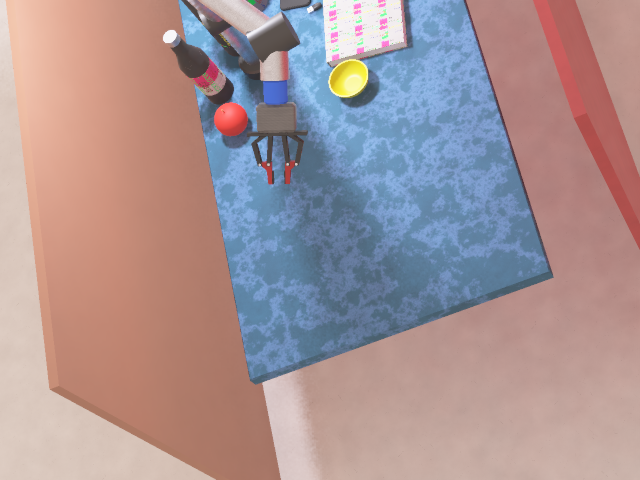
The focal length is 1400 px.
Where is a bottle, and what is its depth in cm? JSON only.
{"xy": [200, 69], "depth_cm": 283.4}
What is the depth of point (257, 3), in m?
2.974
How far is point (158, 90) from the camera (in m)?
3.568
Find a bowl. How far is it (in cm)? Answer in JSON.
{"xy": [348, 78], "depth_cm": 284.2}
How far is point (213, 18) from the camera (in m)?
2.733
